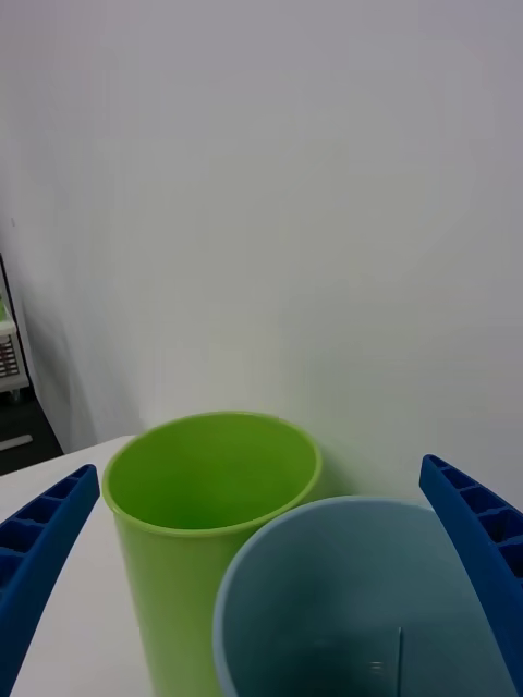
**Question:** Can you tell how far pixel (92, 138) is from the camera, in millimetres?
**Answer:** approx. 736 mm

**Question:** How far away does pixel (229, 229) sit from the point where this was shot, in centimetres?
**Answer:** approx. 43.4 cm

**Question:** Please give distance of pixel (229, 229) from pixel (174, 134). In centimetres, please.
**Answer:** approx. 15.2 cm

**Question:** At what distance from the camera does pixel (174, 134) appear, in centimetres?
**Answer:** approx. 48.8 cm

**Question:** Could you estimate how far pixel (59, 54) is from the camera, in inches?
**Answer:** approx. 31.2 in

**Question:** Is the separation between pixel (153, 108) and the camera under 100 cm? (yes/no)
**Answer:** yes

